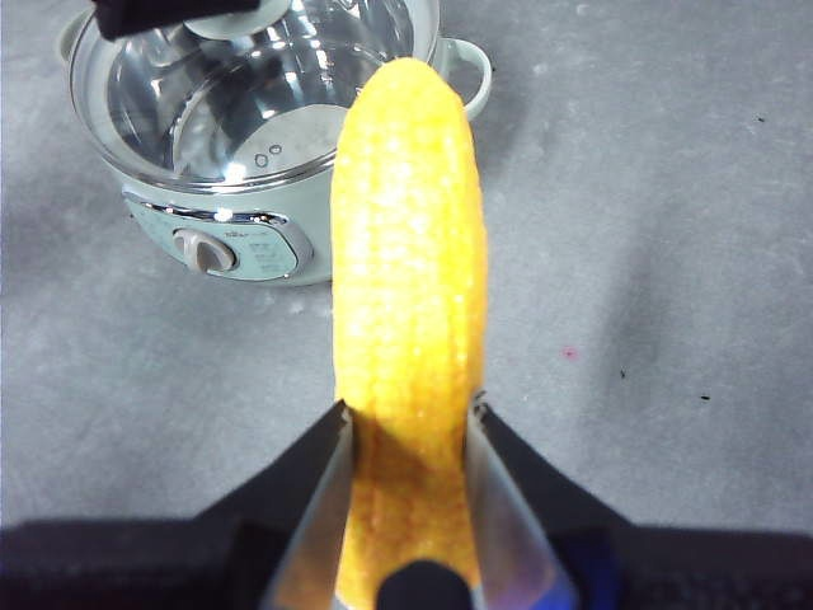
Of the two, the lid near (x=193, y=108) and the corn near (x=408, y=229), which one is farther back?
The lid.
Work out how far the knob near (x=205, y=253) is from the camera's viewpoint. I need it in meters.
0.355 m.
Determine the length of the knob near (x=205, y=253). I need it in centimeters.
Roughly 3.8 cm.
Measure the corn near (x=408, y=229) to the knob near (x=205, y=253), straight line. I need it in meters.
Roughly 0.272 m in a straight line.
